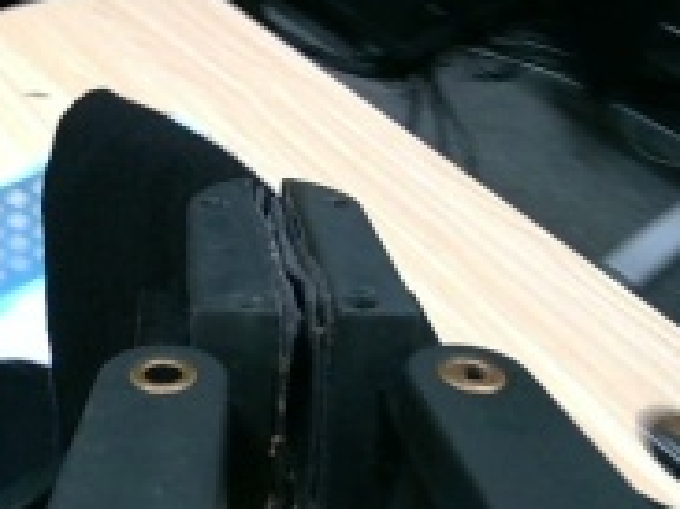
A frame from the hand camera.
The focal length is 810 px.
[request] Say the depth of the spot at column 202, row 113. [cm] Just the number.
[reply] 57.8
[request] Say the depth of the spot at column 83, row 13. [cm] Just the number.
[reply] 63.0
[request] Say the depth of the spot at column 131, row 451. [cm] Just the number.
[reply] 6.1
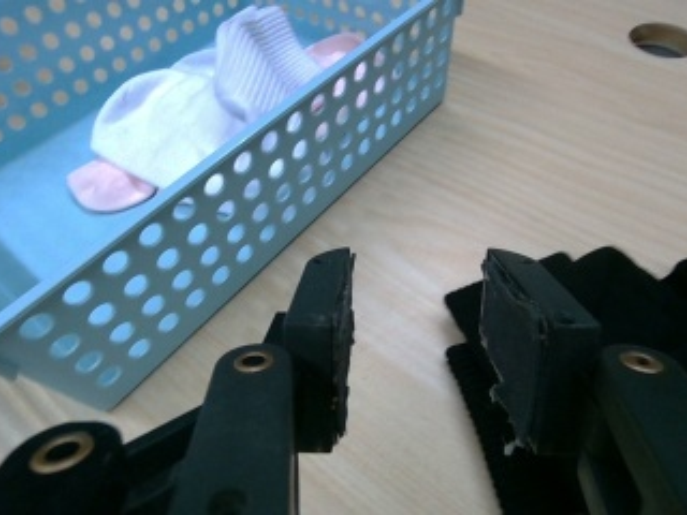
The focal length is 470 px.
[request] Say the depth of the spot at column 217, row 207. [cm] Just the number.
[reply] 19.0
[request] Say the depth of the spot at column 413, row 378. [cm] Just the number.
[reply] 20.2
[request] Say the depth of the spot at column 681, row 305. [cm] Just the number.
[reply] 18.9
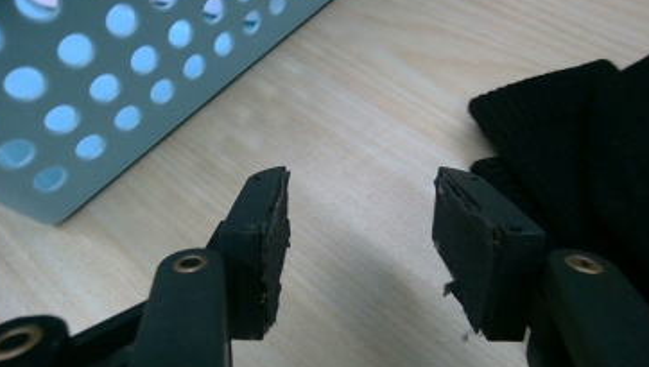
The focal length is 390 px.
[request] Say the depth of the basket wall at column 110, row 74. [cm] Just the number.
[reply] 11.5
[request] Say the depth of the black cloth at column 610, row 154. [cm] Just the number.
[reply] 12.8
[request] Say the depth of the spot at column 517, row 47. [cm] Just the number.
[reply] 17.2
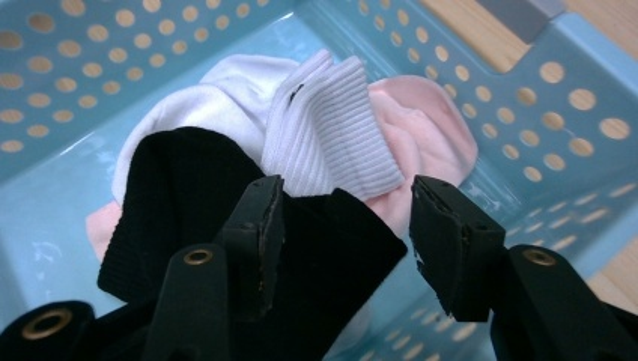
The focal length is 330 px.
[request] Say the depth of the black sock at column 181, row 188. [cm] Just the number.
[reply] 15.6
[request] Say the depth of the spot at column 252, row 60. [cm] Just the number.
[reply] 20.1
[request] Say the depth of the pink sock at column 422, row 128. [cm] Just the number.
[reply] 17.6
